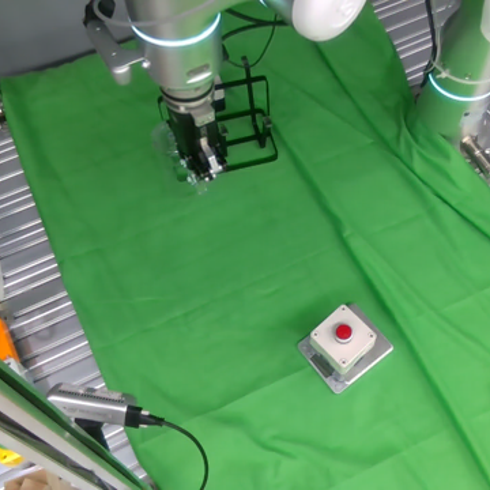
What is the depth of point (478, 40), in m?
0.961
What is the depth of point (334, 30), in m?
0.658
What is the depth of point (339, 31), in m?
0.669
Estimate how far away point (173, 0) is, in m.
0.632
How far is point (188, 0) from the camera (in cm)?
63.9
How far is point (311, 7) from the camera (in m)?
0.619
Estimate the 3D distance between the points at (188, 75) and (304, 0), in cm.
17.6
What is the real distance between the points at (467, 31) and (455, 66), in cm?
6.9
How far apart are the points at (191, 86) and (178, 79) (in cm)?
1.8
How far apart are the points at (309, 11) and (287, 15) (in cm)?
3.3
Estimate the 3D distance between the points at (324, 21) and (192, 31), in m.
0.146
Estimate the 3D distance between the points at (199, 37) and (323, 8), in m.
0.150
